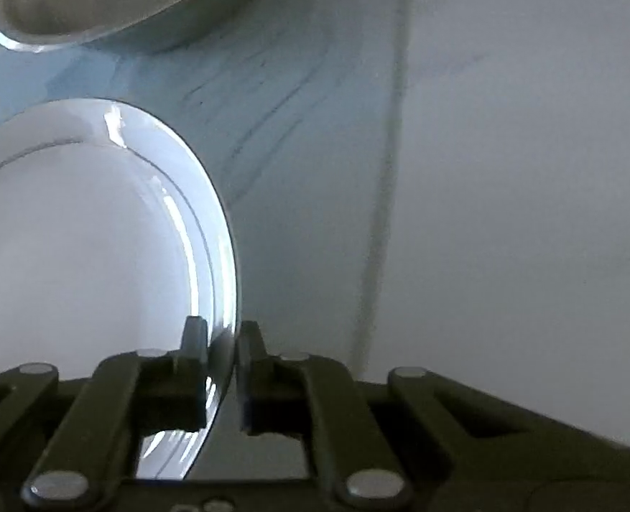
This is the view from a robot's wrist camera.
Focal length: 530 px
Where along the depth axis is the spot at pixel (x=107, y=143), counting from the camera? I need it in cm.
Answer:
17.8 cm.
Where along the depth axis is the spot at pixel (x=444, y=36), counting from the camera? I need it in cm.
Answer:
21.8 cm.
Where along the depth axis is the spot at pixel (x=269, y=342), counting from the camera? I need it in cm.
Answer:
19.1 cm.
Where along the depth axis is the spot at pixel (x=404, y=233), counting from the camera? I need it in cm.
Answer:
19.4 cm.
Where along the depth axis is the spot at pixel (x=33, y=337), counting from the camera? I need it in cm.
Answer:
17.5 cm.
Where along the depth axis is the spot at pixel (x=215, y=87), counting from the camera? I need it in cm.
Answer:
23.6 cm.
